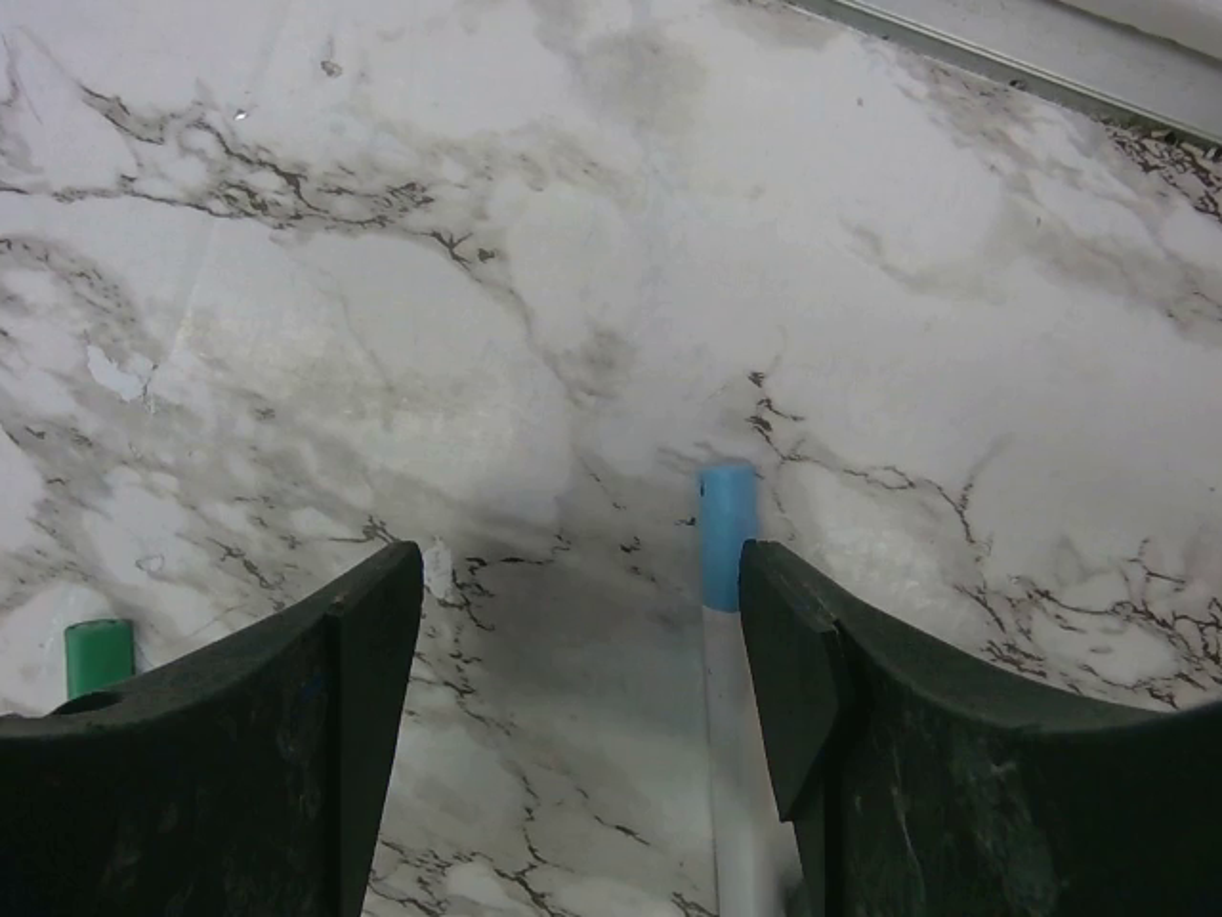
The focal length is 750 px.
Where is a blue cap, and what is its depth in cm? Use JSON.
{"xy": [726, 533], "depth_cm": 16.3}
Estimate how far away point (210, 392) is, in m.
0.169
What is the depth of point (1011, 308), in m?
0.164
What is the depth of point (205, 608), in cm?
17.1
